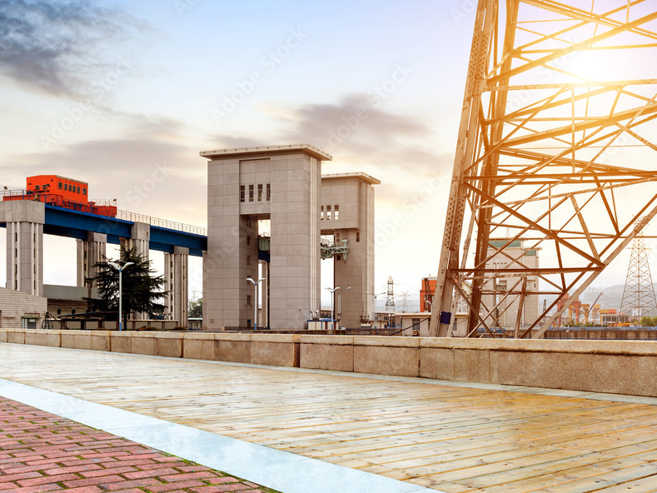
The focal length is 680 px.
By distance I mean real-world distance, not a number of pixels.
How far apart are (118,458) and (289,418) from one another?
105 inches

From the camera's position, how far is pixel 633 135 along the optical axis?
2033 centimetres

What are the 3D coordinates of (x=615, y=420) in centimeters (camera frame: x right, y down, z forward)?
(328, 199, 783)

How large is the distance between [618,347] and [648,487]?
18.2 ft

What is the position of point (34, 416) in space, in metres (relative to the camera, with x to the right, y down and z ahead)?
(-3.56, 2.07, 8.10)

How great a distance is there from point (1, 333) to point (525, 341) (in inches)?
1213

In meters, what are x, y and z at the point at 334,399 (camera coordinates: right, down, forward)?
(0.08, 2.22, 9.82)

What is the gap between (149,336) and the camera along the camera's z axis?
68.4ft

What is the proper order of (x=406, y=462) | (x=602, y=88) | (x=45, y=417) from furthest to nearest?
(x=602, y=88)
(x=45, y=417)
(x=406, y=462)

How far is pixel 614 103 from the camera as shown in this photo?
800 inches

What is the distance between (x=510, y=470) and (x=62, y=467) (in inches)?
141

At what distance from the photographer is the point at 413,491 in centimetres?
474

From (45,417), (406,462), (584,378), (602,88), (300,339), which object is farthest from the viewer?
(602,88)

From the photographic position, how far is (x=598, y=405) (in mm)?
9176

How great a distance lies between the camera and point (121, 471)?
17.2 ft

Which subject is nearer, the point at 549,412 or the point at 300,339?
the point at 549,412

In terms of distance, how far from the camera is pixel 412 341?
12964 mm

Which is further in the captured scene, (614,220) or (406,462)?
(614,220)

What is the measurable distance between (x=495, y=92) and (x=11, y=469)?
2123 centimetres

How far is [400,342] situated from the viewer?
13.2m

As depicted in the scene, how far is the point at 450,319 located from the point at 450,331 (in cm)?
86

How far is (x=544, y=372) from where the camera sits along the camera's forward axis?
438 inches

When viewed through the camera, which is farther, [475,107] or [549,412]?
[475,107]
